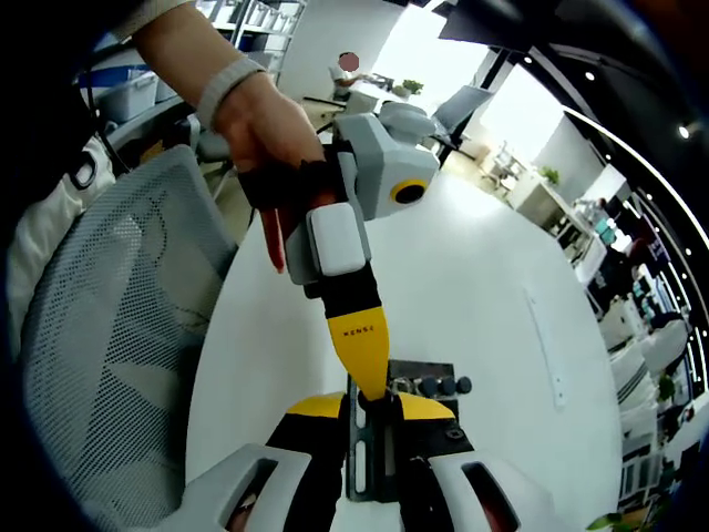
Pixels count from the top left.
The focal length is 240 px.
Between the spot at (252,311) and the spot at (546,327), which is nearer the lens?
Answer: For the spot at (546,327) versus the spot at (252,311), closer to the camera is the spot at (252,311).
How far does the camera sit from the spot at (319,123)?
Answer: The spot at (319,123) appears at a camera distance of 232.5cm.
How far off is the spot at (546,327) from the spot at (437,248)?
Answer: The spot at (437,248) and the spot at (546,327) are 33.2cm apart.
